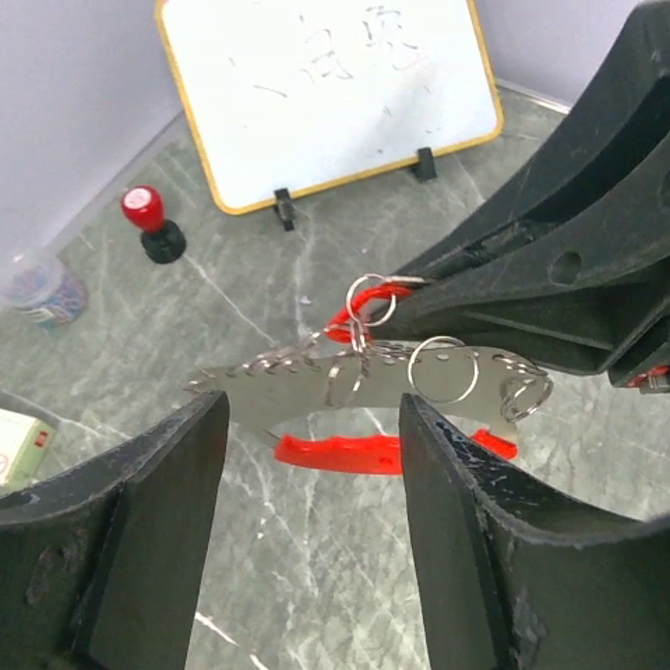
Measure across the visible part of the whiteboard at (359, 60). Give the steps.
Physical size ≈ 29.8 cm
Endpoints: (186, 111), (478, 26)
Apparent size = sqrt((478 - 186)^2 + (111 - 26)^2) = 304 px
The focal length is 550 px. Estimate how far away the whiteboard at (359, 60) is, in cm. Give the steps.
Depth = focal length * physical size / apparent size = 550 * 29.8 / 304 = 53.9 cm
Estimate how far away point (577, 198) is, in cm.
14.3
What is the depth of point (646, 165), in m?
0.11
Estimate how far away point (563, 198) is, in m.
0.14
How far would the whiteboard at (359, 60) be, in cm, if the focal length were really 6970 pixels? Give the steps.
Depth = focal length * physical size / apparent size = 6970 * 29.8 / 304 = 683.2 cm
